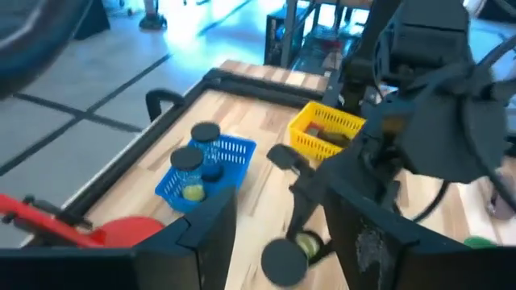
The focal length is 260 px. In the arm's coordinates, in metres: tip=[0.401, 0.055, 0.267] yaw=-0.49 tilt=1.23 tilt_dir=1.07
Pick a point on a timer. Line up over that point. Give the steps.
Timer: pixel (291, 254)
Going straight down, the gripper lands: below the picture
Offset right in the picture ≈ 0.026 m
Offset up in the picture ≈ 0.059 m
Picture right, in the arm's axes = (cos(yaw), sin(yaw)) = (cos(-0.49), sin(-0.49)) = (0.882, -0.471)
Picture up, in the arm's axes = (-sin(yaw), cos(yaw)) = (0.471, 0.882)
Move = offset right × picture right + offset up × picture up = 0.026 × (0.882, -0.471) + 0.059 × (0.471, 0.882) = (0.051, 0.040) m
Target = tip + move = (0.401, 0.055) + (0.051, 0.040) = (0.452, 0.095) m
Length of the move = √(0.051² + 0.040²) = 0.065 m
Lined up before moving (within 0.02 m)? 0.065 ≥ 0.02, so no
